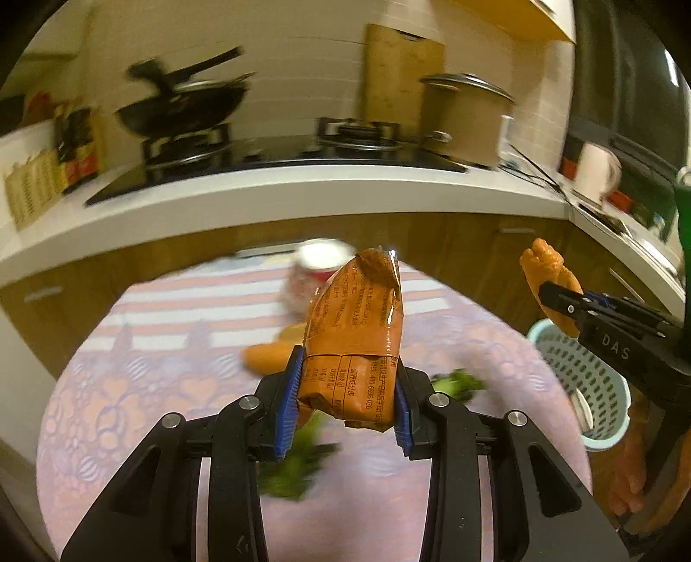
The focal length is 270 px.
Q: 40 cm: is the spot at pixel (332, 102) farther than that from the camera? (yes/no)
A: yes
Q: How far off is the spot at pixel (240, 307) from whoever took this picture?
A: ~27.5 cm
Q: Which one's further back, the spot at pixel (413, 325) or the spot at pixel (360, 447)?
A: the spot at pixel (413, 325)
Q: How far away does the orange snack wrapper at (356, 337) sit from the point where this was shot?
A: ~10.1 cm
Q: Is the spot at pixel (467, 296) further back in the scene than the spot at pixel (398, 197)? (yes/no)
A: yes
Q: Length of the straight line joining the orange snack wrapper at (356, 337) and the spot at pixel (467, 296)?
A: ~58.3 cm
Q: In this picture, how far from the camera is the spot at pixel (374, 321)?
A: ~10.5 cm
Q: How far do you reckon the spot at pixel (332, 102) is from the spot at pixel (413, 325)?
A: ~79.8 cm
